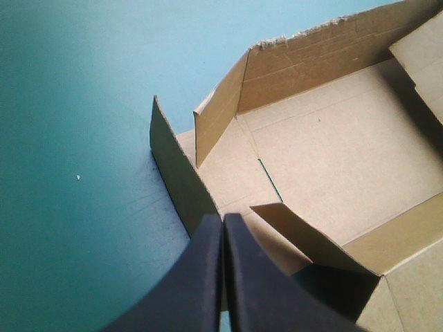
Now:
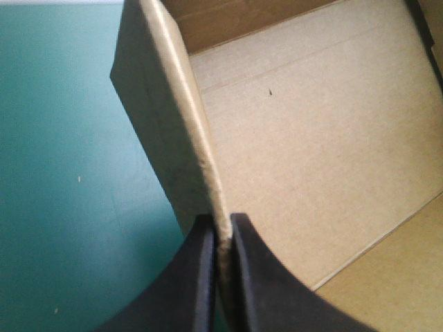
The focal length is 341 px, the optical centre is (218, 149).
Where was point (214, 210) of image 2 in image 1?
moved
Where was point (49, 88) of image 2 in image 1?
[36, 74]
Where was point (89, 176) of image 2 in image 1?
[87, 169]
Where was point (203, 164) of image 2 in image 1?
moved
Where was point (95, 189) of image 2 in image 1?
[94, 183]
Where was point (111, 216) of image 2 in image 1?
[115, 212]
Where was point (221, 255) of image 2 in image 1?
moved
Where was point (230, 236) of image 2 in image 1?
moved
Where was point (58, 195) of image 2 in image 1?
[52, 193]
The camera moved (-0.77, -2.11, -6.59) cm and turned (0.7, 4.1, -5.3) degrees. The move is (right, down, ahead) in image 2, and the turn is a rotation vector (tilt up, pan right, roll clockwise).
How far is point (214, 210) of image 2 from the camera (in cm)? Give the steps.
Match in image 1: it moved, so can't triangulate
Estimated depth ≈ 10.3 cm
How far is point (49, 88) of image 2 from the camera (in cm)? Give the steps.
Match in image 1: (36, 74)
Lens distortion: small
Without the rotation = (36, 74) rotated by (-0.7, -4.1, 5.3) degrees = (12, 57)
Parallax in x = 12 − 49 = -37 px
Pixels from centre = 12 − 218 = -206 px
Depth = (focal length × move right − pixels from centre × move ahead) ÷ parallax = (341 × (-0.77) − (-206) × (-6.59)) ÷ (-37) = (-262.57 − 1357.54) ÷ (-37) = -1620.11 ÷ (-37) = 43.8 cm
